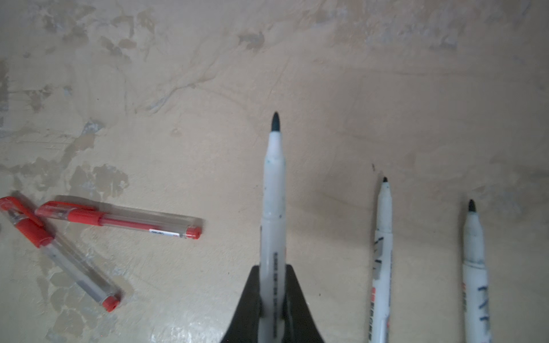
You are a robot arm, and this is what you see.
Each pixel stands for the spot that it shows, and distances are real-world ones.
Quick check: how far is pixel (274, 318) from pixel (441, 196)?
That's roughly 129 millimetres.
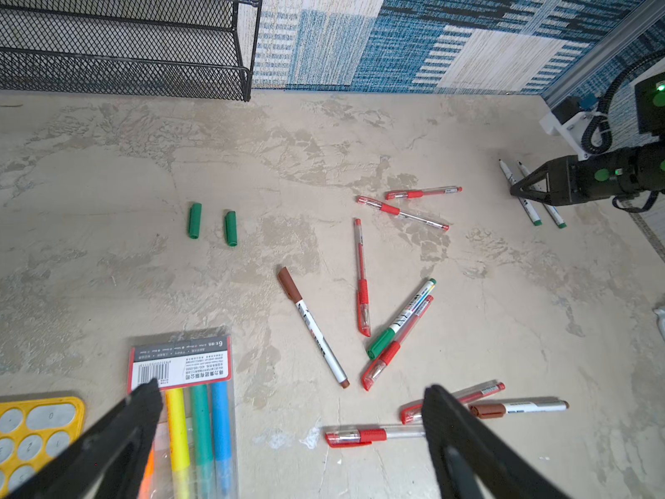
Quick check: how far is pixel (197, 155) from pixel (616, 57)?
That's roughly 855 millimetres.
